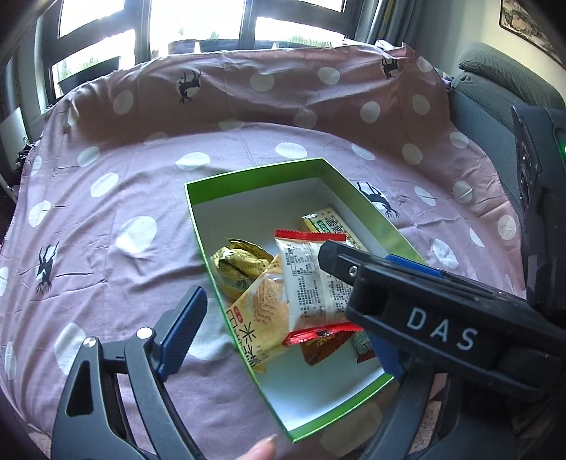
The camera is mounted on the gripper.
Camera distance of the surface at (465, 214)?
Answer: 44 centimeters
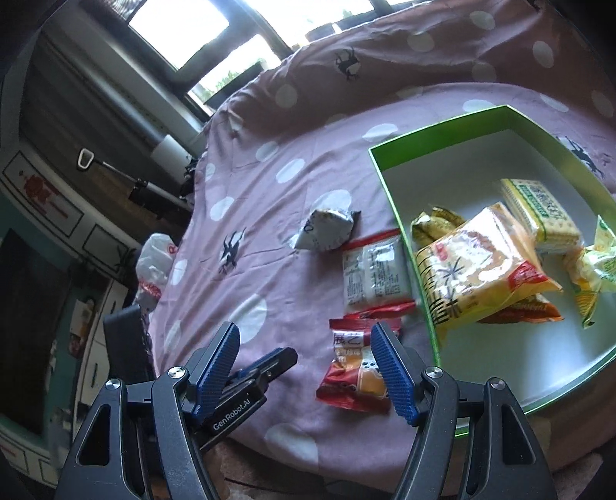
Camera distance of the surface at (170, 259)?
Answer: 82 centimeters
